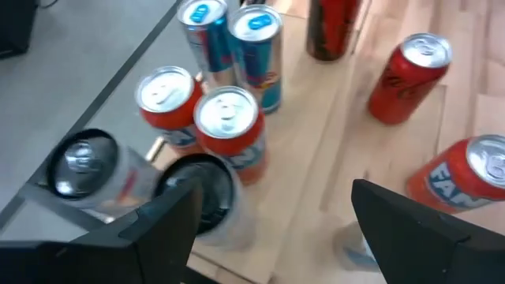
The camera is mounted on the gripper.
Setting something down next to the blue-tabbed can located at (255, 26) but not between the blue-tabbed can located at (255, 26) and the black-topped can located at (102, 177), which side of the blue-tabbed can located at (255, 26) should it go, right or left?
right
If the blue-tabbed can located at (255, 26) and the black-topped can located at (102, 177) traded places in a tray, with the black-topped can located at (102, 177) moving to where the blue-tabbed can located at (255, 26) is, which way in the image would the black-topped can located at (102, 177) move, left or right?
right
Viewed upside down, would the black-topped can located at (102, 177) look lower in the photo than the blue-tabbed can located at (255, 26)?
no
